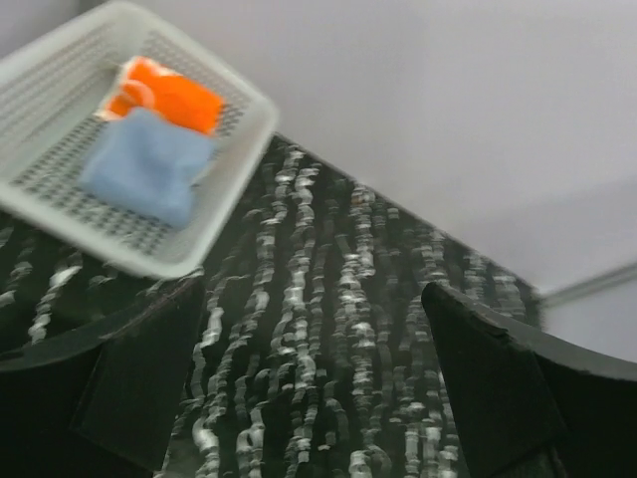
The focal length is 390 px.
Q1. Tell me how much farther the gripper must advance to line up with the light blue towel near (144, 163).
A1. 30.1 cm

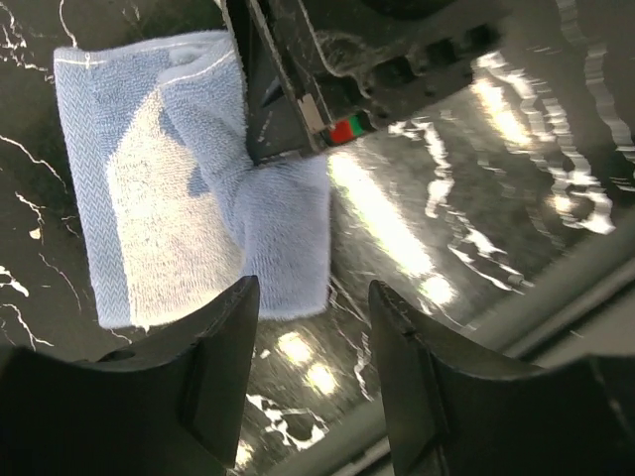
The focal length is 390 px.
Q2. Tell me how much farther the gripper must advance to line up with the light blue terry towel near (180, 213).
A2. 5.3 cm

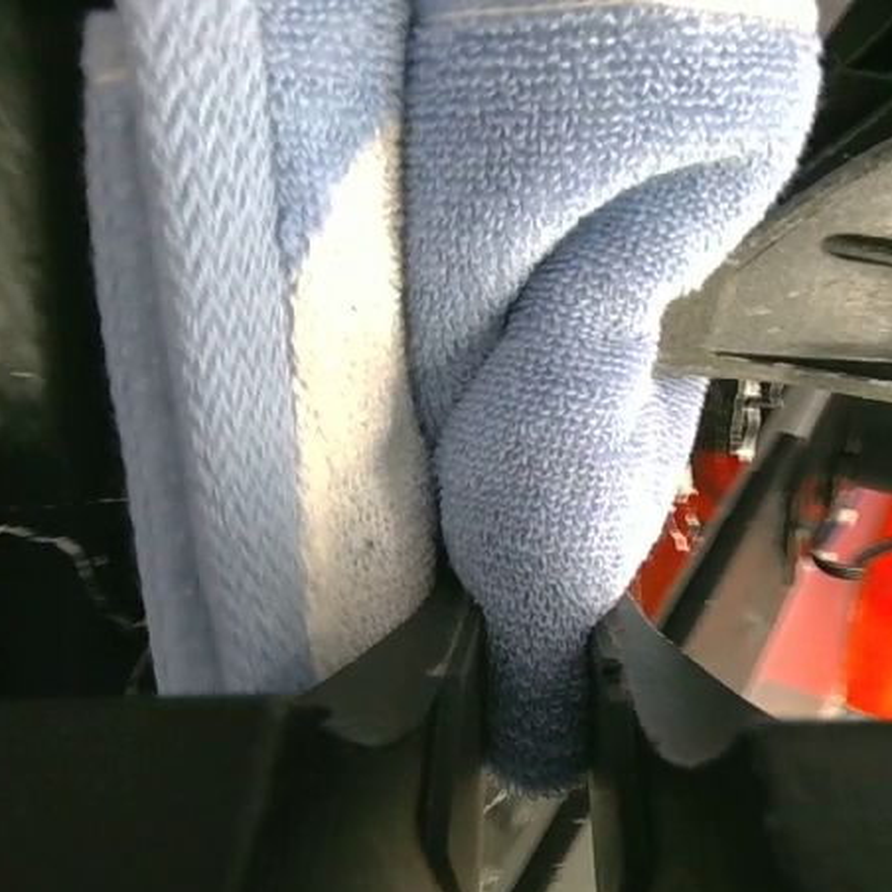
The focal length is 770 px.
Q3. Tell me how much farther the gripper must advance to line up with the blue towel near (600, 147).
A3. 0.8 cm

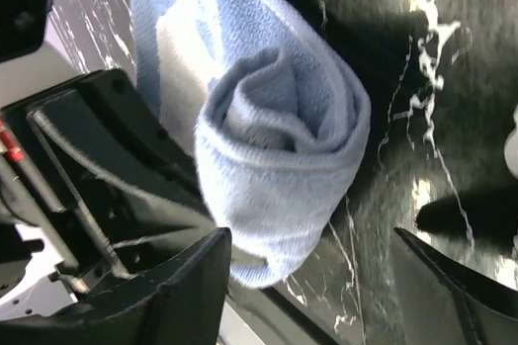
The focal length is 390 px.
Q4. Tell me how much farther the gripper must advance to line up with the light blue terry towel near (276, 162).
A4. 0.8 cm

